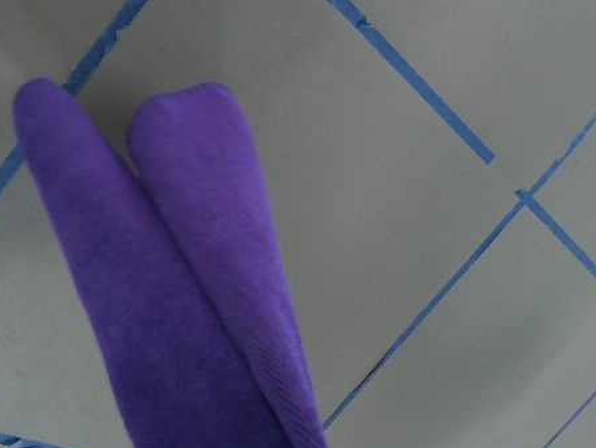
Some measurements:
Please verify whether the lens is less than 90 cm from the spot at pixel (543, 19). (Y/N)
Y

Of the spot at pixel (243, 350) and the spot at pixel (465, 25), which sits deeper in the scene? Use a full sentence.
Seen from the camera, of the spot at pixel (243, 350) and the spot at pixel (465, 25) the further one is the spot at pixel (465, 25).

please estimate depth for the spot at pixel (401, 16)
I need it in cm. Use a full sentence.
The depth of the spot at pixel (401, 16) is 42.6 cm.

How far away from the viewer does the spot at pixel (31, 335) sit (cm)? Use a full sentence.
The estimated depth of the spot at pixel (31, 335) from the camera is 42.3 cm.

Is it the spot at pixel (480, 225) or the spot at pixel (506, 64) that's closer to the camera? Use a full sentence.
When the spot at pixel (480, 225) and the spot at pixel (506, 64) are compared by distance to the camera, the closer is the spot at pixel (506, 64).

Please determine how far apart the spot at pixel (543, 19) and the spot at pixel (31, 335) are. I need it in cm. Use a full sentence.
In the real scene, the spot at pixel (543, 19) and the spot at pixel (31, 335) are separated by 45.2 cm, point to point.

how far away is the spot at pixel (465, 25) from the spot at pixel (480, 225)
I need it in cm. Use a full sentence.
Measured in 3D, the distance from the spot at pixel (480, 225) to the spot at pixel (465, 25) is 19.7 cm.

